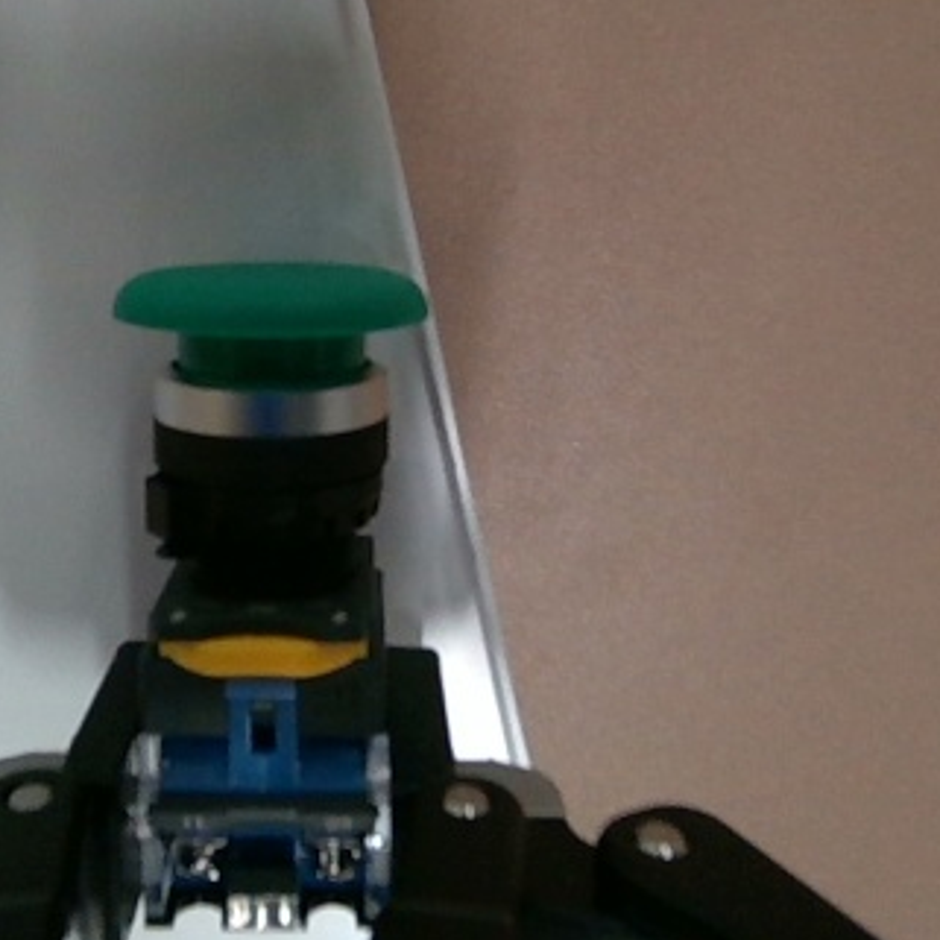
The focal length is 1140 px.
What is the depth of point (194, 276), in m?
0.143
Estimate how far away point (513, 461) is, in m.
0.242
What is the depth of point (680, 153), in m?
0.236
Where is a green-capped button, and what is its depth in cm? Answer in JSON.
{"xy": [256, 323], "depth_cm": 13.5}
